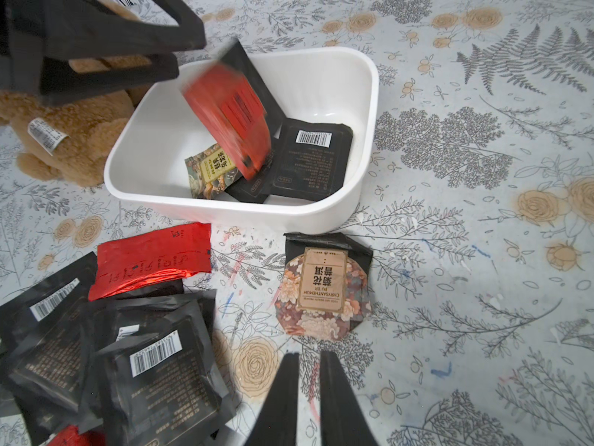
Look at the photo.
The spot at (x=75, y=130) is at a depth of 26.3 cm.
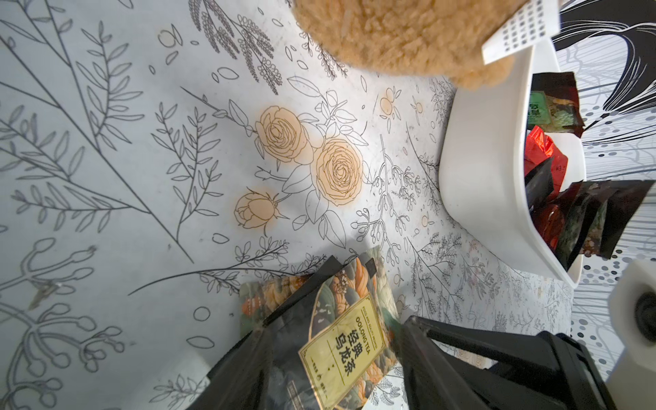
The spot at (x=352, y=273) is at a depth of 13.2 cm.
